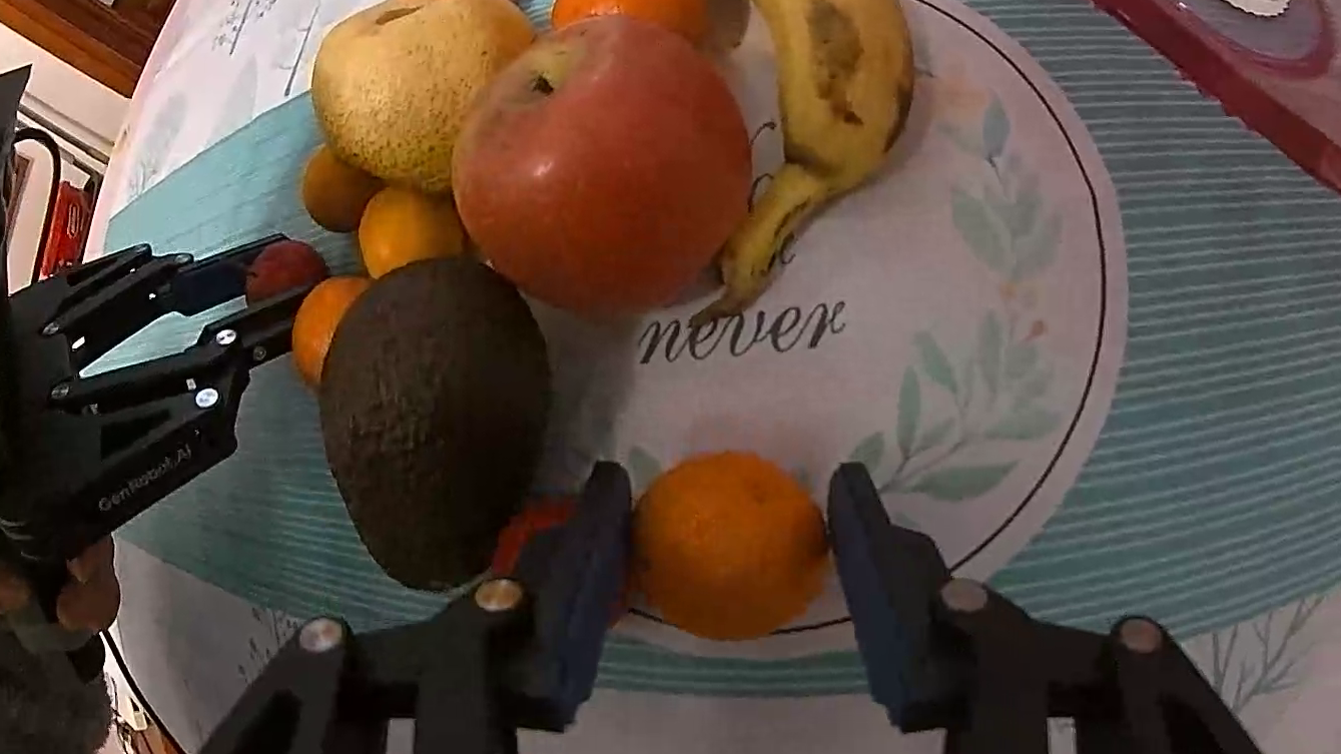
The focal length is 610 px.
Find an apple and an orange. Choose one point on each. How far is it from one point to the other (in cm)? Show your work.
Apple: pixel (601, 161), depth ≈ 10.9 cm
Orange: pixel (728, 537), depth ≈ 10.4 cm
Difference in the image plane ≈ 7.2 cm
Depth difference = 10.9 − 10.4 = 0.5 cm
Distance = √(difference in the image plane² + depth difference²) = √(7.2² + 0.5²) = 7.2 cm
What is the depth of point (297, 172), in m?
0.213
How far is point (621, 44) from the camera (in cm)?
11.1
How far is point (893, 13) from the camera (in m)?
0.136
